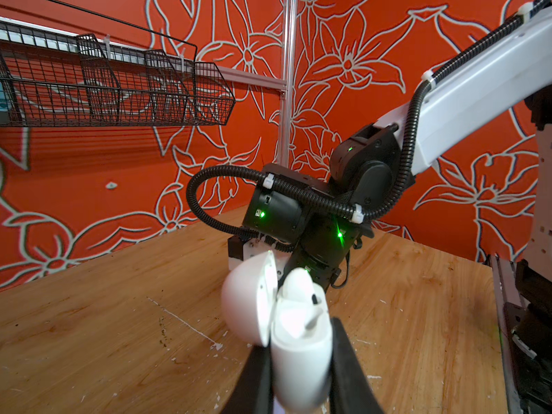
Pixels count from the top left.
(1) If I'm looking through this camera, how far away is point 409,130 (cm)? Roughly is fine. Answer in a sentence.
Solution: The camera sees point 409,130 at a depth of 20 cm.
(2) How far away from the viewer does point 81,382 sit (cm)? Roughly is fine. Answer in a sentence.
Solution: Judging by eye, point 81,382 is 32 cm from the camera.
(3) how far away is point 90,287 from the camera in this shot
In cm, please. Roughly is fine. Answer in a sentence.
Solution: The distance from the camera to point 90,287 comes out to 47 cm.
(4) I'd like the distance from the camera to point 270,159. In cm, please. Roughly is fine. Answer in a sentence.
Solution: In camera coordinates, point 270,159 has a depth of 93 cm.
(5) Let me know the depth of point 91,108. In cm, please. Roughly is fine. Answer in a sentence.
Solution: From the viewpoint of this photo, point 91,108 is 46 cm away.
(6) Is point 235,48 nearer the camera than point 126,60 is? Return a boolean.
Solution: false
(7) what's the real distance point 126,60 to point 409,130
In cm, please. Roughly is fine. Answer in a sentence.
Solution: A string stretched from point 126,60 to point 409,130 would measure 55 cm.
